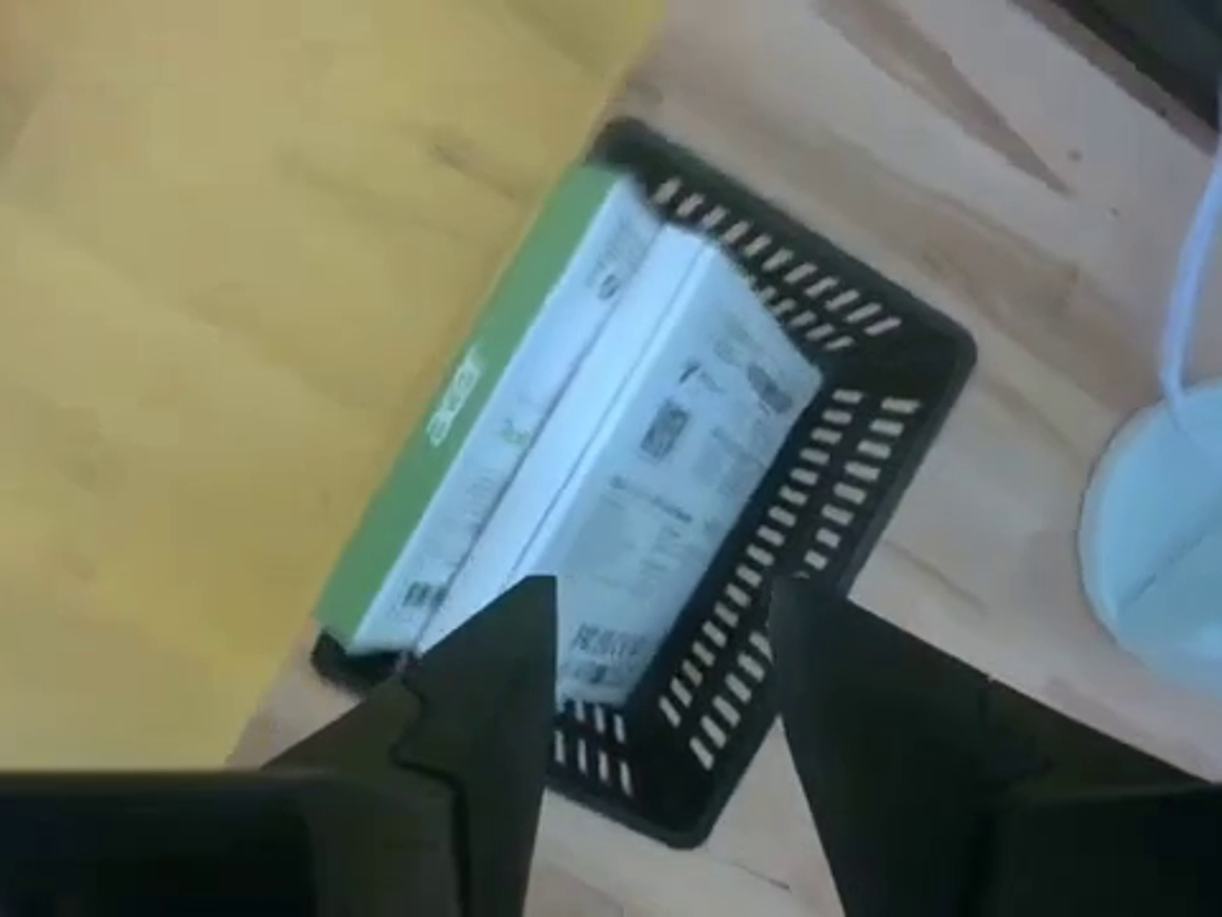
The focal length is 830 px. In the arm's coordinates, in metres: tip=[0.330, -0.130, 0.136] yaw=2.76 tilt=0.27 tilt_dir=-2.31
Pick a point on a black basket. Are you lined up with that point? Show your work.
Black basket: at (650, 755)
Spot straight below the gripper: (600, 504)
Gap right in the picture ≈ 0.017 m
Gap up in the picture ≈ -0.078 m
Picture right, in the arm's axes = (cos(yaw), sin(yaw)) = (cos(2.76), sin(2.76)) = (-0.928, 0.372)
Picture up, in the arm's axes = (-sin(yaw), cos(yaw)) = (-0.372, -0.928)
Move = gap right * picture right + gap up * picture up = 0.017 * (-0.928, 0.372) + (-0.078) * (-0.372, -0.928) = (0.013, 0.079) m
Target = tip + move = (0.330, -0.130) + (0.013, 0.079) = (0.343, -0.051) m
Length of the move = sqrt(0.013^2 + 0.079^2) = 0.080 m
Lined up (within 0.02 m)? 0.080 >= 0.02, so no
